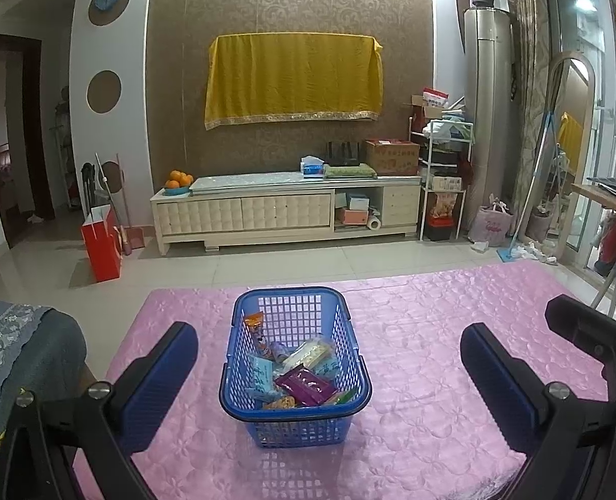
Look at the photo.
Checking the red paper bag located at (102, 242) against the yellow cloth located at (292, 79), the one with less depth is the red paper bag.
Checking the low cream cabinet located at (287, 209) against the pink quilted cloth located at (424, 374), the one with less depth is the pink quilted cloth.
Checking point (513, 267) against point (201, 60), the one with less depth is point (513, 267).
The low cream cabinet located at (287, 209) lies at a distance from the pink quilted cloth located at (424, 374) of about 1.48 m.
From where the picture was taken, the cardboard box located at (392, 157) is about 1.88 m away.
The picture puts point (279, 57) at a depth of 1.70 m.
